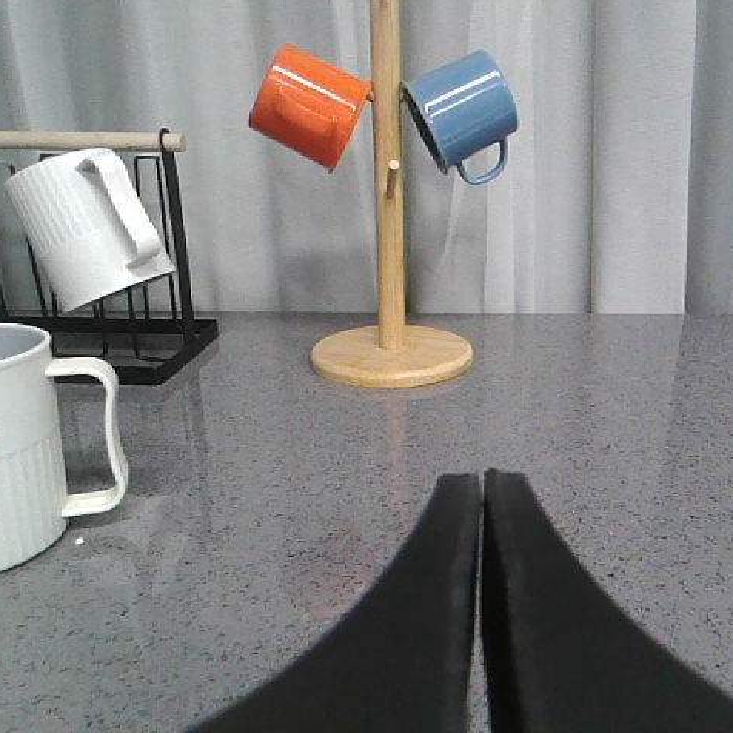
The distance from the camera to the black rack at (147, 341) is 65.3 cm.
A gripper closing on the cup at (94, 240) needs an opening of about 7.7 cm.
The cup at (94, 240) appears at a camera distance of 53.4 cm.
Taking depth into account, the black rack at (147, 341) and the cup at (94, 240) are 13.8 cm apart.
